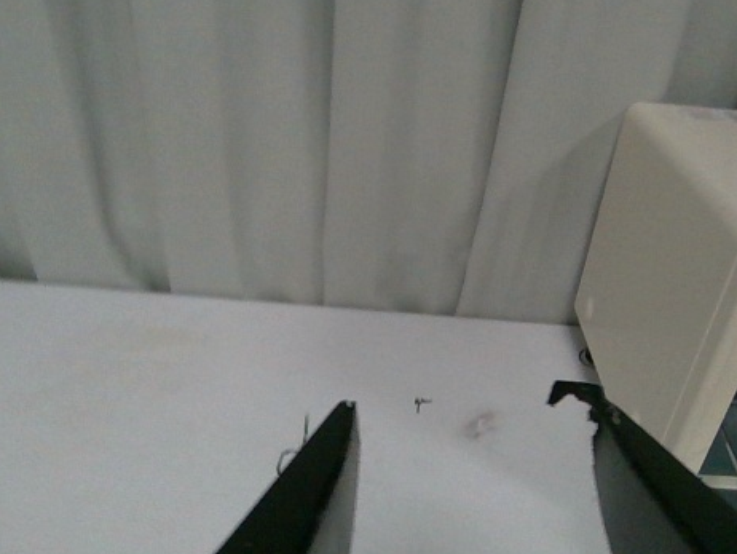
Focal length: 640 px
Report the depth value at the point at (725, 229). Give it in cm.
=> 28.4 cm.
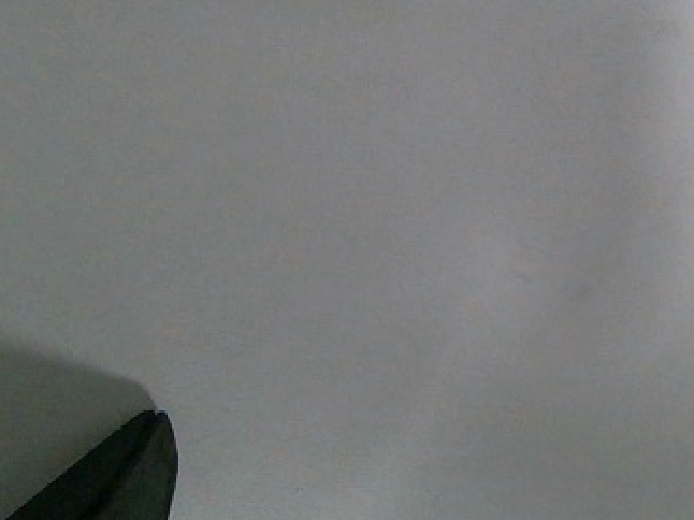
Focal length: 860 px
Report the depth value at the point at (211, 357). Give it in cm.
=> 10.5 cm.
